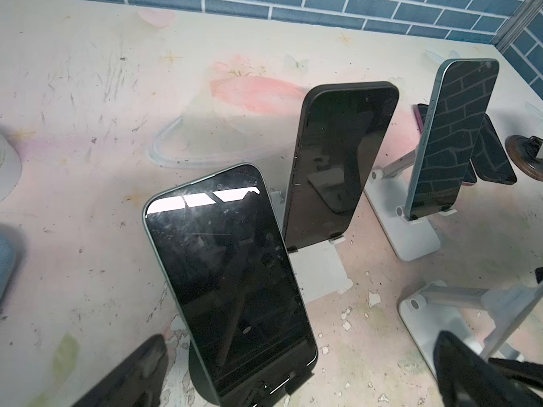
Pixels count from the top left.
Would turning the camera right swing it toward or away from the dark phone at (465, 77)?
toward
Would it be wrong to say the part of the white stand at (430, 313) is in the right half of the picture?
no
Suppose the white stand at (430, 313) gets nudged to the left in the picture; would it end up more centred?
yes
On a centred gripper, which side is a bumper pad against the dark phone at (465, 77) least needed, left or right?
left
